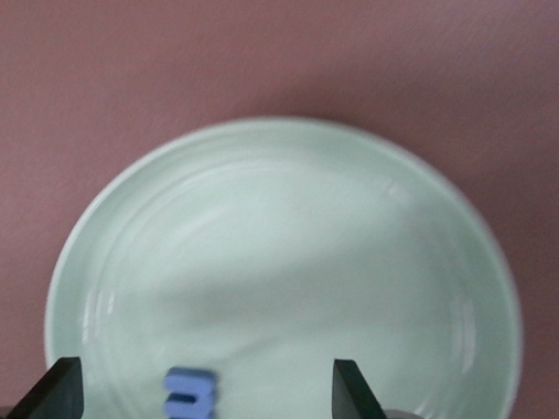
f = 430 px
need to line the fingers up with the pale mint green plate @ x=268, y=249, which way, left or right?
Right.
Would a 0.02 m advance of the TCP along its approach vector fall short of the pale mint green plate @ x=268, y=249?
Yep.
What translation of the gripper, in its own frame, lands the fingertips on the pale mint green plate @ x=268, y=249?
0.026 m to the right, 0.047 m up and 0.036 m forward.
